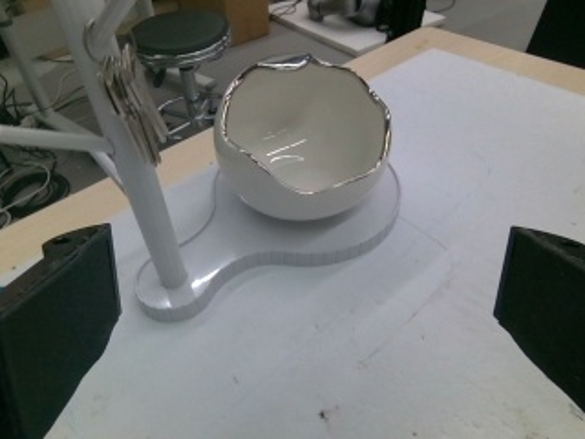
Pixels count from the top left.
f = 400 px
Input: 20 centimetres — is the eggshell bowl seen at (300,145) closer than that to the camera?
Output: nope
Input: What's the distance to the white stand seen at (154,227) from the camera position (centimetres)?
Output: 24.1 centimetres
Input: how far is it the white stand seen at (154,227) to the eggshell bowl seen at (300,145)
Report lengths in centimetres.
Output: 16.7 centimetres
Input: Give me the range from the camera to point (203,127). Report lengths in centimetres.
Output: 141.8 centimetres
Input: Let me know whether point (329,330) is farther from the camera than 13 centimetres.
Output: yep
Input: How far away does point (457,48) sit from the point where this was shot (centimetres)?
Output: 63.2 centimetres
